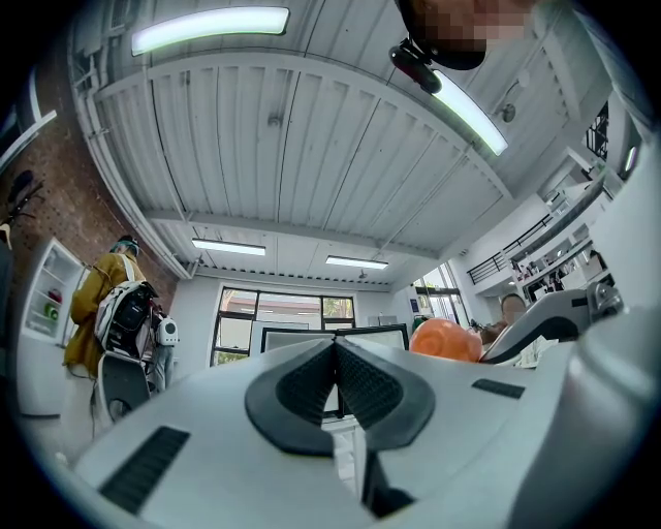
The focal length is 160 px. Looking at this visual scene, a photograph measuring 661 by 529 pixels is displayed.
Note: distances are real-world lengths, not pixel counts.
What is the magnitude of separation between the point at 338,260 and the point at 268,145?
2113 mm

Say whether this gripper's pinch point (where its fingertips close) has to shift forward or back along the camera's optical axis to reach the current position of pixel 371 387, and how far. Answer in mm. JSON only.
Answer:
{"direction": "back", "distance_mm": 37}

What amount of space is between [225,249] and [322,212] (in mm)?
1747

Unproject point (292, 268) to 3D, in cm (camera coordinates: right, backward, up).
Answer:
(-95.7, -390.8, -10.5)

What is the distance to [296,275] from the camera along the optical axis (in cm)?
425.6

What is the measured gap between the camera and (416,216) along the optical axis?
249.5cm

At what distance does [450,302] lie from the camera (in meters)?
6.301

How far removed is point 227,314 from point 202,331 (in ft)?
2.537

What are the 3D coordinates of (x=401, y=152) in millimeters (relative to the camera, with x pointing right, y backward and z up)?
(871, -1587, 1376)

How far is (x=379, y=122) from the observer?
1297 mm

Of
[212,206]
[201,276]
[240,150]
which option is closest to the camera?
[240,150]

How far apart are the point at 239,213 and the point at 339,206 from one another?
161.0 cm

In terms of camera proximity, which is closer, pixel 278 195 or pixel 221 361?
pixel 278 195

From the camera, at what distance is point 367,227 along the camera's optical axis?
2739 mm

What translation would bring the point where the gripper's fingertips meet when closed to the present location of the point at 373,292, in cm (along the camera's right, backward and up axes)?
(142.4, -495.2, -91.4)

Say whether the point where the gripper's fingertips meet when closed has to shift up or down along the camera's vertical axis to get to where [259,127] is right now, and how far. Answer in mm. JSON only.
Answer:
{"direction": "up", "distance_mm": 1510}

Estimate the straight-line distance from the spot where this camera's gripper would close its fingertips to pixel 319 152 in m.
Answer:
2.015

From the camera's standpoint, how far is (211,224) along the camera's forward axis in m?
2.086

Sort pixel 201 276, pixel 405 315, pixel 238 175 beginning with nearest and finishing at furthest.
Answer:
1. pixel 238 175
2. pixel 201 276
3. pixel 405 315

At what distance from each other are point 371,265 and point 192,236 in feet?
12.100

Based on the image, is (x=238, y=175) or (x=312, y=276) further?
(x=312, y=276)

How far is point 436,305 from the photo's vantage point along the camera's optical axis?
19.163 feet

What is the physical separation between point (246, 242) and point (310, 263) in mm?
1540

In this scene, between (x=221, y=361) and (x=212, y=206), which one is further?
(x=221, y=361)

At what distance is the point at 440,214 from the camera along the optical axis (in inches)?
96.09

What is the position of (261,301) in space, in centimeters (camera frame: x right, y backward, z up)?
(-191.8, -410.6, -104.2)

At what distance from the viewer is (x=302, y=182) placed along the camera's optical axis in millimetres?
1927
